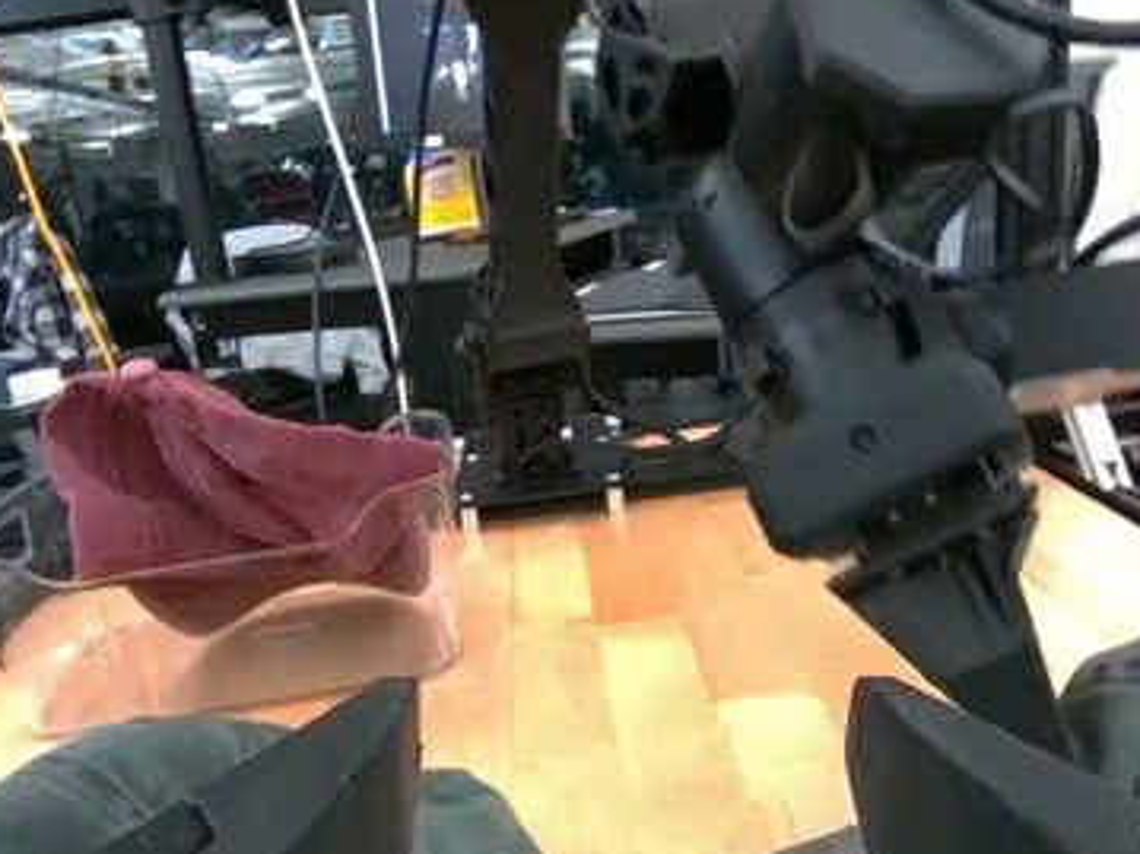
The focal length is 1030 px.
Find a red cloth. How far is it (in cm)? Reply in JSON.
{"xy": [198, 484], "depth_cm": 51.1}
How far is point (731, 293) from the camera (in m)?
0.325
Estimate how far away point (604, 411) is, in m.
0.937
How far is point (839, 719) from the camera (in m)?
0.463
